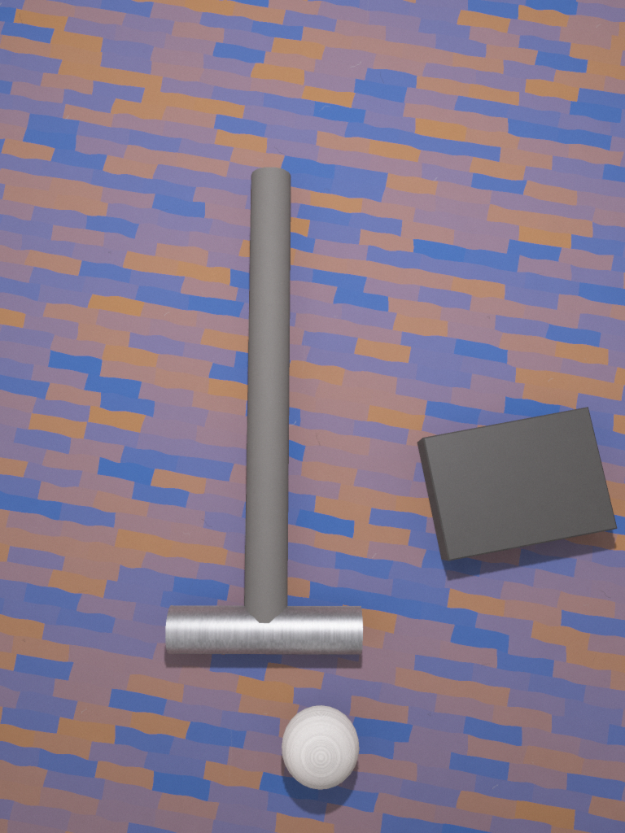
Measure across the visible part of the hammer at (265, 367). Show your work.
Real span: about 28.7 cm
Edge pixels: (264, 653), (266, 166)
Span in the image = sqrt((266 - 264)^2 + (653 - 166)^2) = 487 px
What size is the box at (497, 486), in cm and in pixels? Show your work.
Real span: about 10.1 cm
Edge pixels: (429, 500), (602, 467)
Span in the image = sqrt((602 - 429)^2 + (500 - 467)^2) = 176 px
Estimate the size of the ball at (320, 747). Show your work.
Real span: about 4.1 cm
Edge pixels: (292, 718), (348, 775)
Span in the image = sqrt((348 - 292)^2 + (775 - 718)^2) = 80 px
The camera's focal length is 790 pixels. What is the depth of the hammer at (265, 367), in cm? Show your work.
Distance = focal length * real span / span in the image = 790 * 28.7 / 487 = 46.6 cm
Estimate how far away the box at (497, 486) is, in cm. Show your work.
Distance = focal length * real span / span in the image = 790 * 10.1 / 176 = 45.3 cm
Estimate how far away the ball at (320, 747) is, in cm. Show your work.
Distance = focal length * real span / span in the image = 790 * 4.1 / 80 = 40.5 cm
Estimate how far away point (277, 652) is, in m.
0.44
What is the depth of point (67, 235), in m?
0.50
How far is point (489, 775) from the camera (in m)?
0.45
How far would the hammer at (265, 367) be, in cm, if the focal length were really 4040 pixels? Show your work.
Distance = focal length * real span / span in the image = 4040 * 28.7 / 487 = 238.1 cm
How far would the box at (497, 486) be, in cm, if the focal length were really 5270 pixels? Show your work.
Distance = focal length * real span / span in the image = 5270 * 10.1 / 176 = 302.4 cm
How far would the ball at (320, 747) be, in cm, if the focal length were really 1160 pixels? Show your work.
Distance = focal length * real span / span in the image = 1160 * 4.1 / 80 = 59.5 cm
